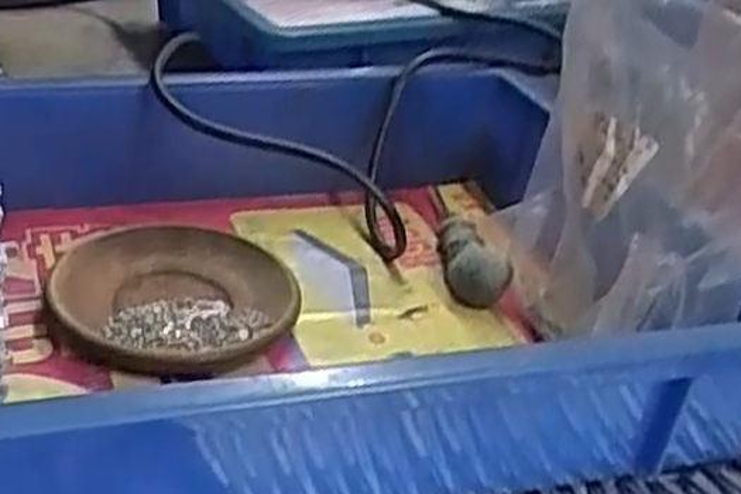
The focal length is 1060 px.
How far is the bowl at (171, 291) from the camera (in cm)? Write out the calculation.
Edges: (45, 299), (300, 299)
True size ≈ 12.0 cm
Apparent size = 300 − 45 = 255 px
Depth = focal length × true size ÷ apparent size = 1060 × 12.0 ÷ 255 = 49.9 cm
